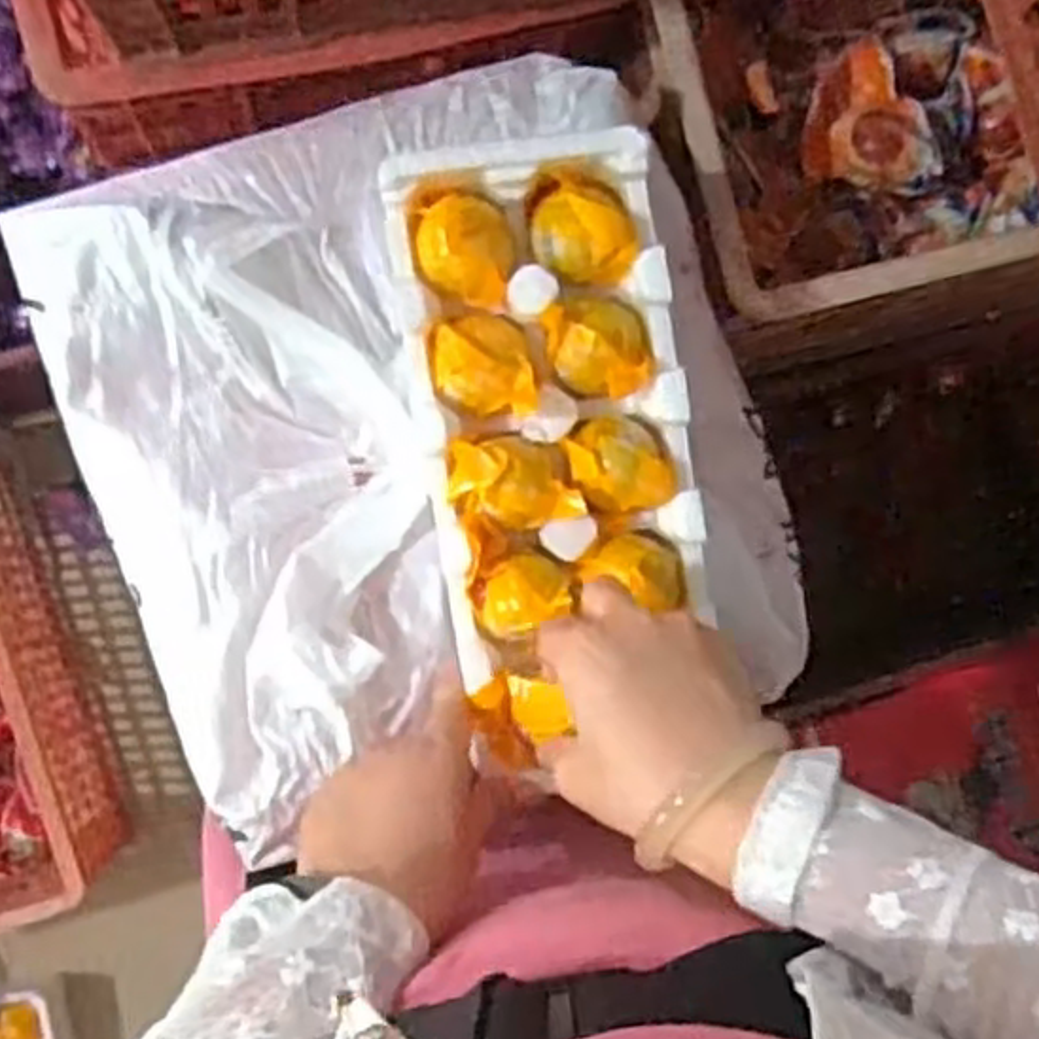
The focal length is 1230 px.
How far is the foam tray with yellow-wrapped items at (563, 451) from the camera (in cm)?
55.9
